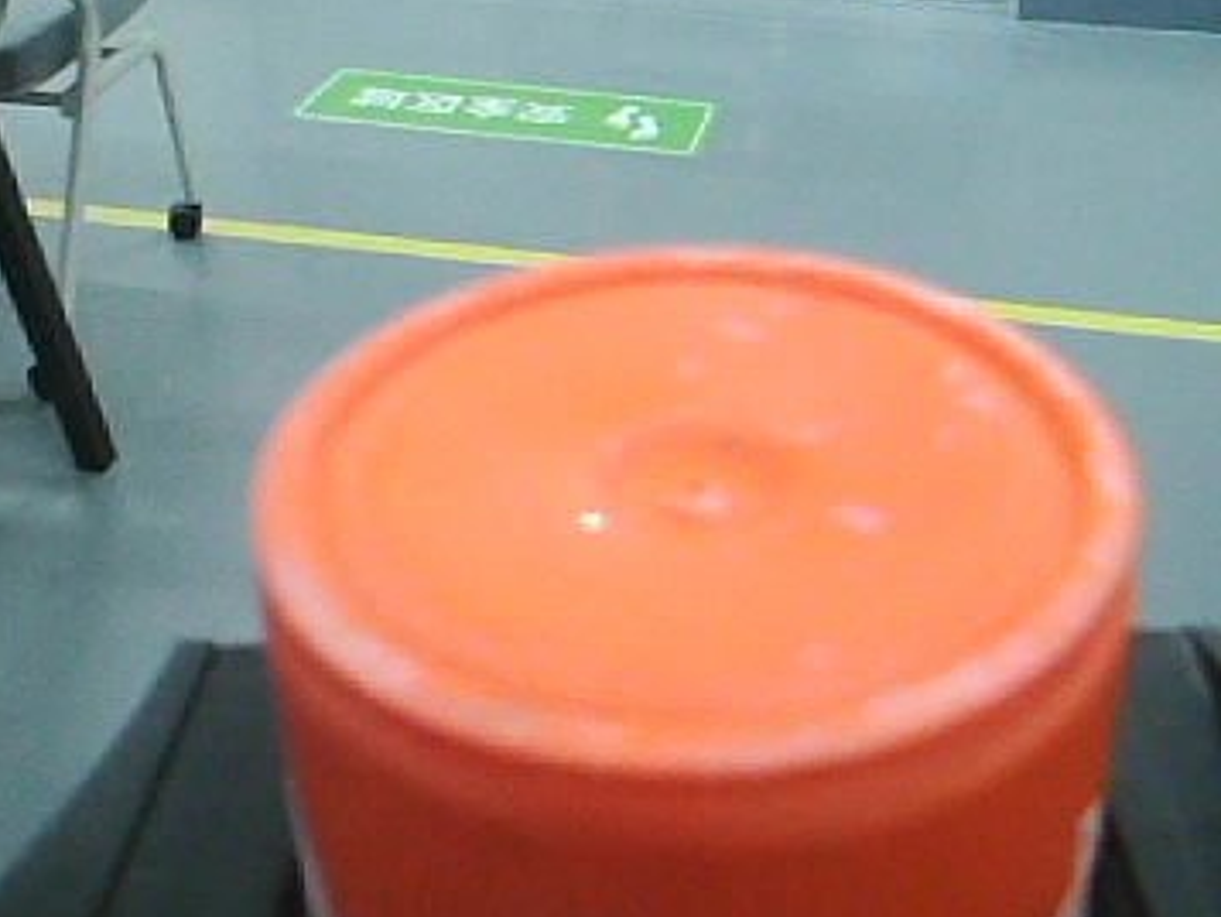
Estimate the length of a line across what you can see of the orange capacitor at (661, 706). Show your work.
Real size ≈ 3.9 cm
Edge pixels: (278, 706), (1116, 706)
Size in the image = 1116 - 278 = 838 px
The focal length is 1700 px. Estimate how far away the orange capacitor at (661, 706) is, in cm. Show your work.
Depth = focal length * real size / size in the image = 1700 * 3.9 / 838 = 7.9 cm
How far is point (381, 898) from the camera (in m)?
0.08
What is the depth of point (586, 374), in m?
0.09
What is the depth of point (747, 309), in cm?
10.2
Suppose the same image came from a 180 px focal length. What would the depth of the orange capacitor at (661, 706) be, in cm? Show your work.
Depth = focal length * real size / size in the image = 180 * 3.9 / 838 = 0.8 cm
